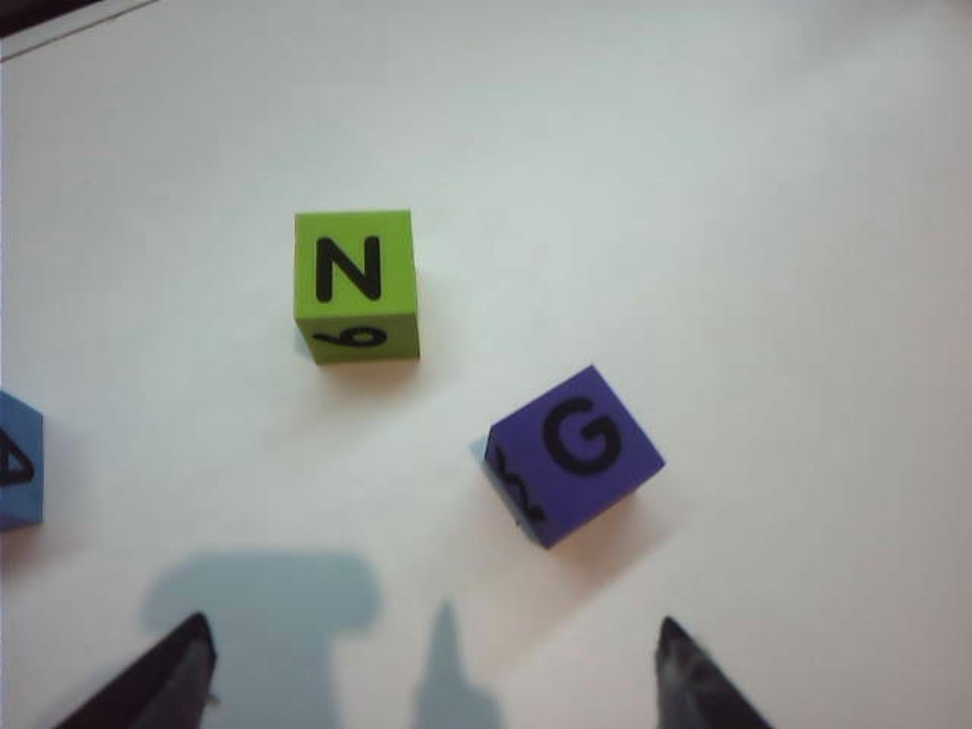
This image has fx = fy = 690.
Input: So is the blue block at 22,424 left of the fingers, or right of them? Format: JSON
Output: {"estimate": "left"}
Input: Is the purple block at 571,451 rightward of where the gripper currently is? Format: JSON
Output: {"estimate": true}
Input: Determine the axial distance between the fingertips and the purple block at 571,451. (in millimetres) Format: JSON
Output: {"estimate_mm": 152}
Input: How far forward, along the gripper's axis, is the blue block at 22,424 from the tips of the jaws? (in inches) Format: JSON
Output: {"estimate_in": 6.9}
